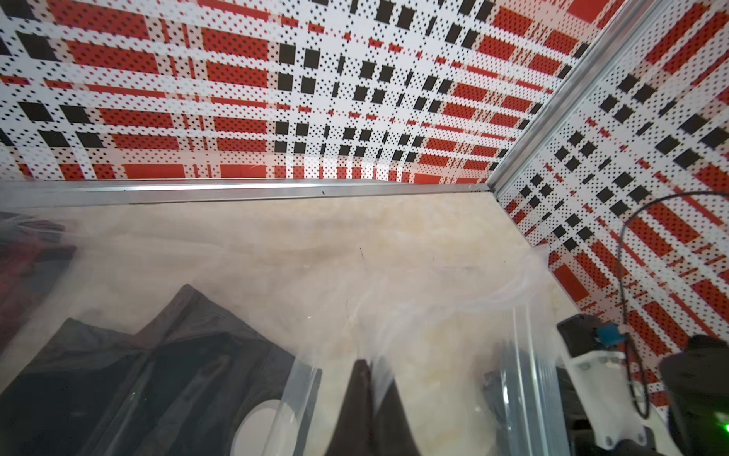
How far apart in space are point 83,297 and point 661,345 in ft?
2.548

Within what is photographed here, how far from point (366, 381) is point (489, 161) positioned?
615 mm

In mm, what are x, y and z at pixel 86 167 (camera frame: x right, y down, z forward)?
(-360, -74, 340)

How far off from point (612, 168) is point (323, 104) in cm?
50.8

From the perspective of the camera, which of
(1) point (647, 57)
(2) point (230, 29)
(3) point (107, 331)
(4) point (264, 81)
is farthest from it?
(1) point (647, 57)

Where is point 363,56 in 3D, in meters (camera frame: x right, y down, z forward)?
(-0.002, -0.218, 0.350)

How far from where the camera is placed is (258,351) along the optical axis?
0.269 metres

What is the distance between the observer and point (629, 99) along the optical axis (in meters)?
0.425

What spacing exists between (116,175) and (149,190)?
53 millimetres

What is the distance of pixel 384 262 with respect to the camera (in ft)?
1.265

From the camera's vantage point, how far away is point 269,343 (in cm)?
27.8

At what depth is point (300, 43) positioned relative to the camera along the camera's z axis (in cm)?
31.5

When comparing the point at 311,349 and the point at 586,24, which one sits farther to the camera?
the point at 586,24

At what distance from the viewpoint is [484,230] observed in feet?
1.633

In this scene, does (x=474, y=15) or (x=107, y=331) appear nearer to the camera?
(x=107, y=331)

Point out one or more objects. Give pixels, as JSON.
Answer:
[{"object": "clear vacuum bag", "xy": [436, 309]}]

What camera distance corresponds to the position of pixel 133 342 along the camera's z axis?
24.1cm

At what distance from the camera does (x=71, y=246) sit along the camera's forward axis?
0.280m
